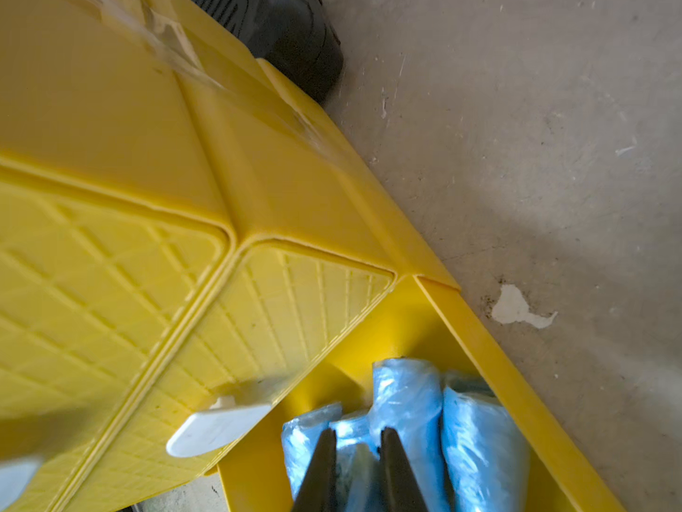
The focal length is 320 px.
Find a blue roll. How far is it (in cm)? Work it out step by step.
Location: (484, 442)
Endpoints: (446, 462), (529, 462)
Span in pixels = 529 − 446 = 83 px
Actual span ≈ 3.5 cm
Depth = focal length × actual span ÷ span in pixels = 320 × 3.5 ÷ 83 = 13.5 cm
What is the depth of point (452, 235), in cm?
20.2
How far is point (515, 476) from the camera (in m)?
0.135
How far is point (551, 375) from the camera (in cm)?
16.0
